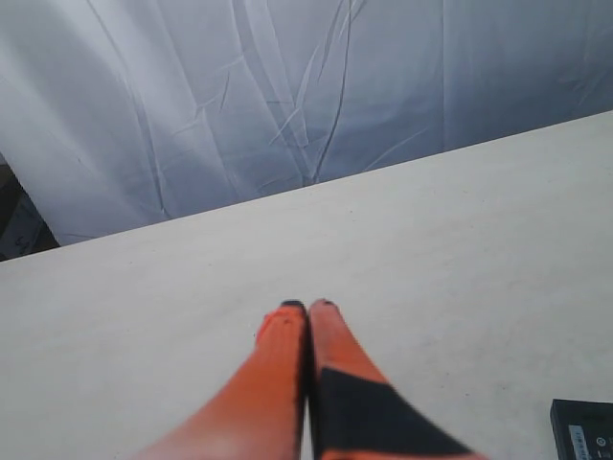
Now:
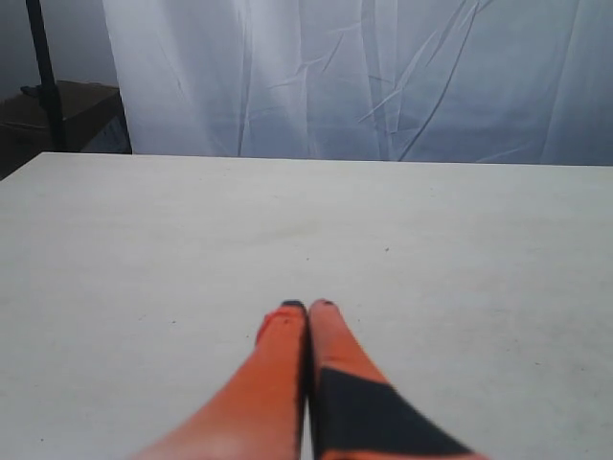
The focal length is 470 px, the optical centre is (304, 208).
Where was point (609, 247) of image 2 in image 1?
[512, 239]
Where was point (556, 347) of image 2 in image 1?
[482, 369]
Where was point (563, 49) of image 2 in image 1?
[439, 34]
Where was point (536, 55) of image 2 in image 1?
[416, 45]
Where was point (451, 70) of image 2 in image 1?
[342, 77]
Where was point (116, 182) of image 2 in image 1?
[46, 292]
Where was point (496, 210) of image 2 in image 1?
[412, 222]
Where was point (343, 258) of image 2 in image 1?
hidden
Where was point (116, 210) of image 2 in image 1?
[56, 329]
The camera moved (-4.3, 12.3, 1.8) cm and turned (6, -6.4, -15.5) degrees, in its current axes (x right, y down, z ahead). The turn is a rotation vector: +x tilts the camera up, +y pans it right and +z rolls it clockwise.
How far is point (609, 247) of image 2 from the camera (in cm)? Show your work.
In image 1: (512, 239)
Lens distortion: small
Without the rotation = (512, 239) rotated by (-6, 6.4, 15.5) degrees = (558, 358)
Parallax in y = 358 - 247 = 111 px
Pixels from centre = 358 - 208 = 150 px
Depth = (focal length * move down - pixels from centre * move ahead) / parallax = (470 * 12.3 - 150 * 1.8) / 111 = (5781 - 270) / 111 = 5511 / 111 = 49.6 cm
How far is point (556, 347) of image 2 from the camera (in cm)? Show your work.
In image 1: (482, 369)
Lens distortion: small
Without the rotation = (482, 369) rotated by (-6, 6.4, 15.5) degrees = (492, 489)
Parallax in y = 489 - 347 = 142 px
Pixels from centre = 489 - 208 = 281 px
Depth = (focal length * move down - pixels from centre * move ahead) / parallax = (470 * 12.3 - 281 * 1.8) / 142 = (5781 - 505.8) / 142 = 5275.2 / 142 = 37.1 cm
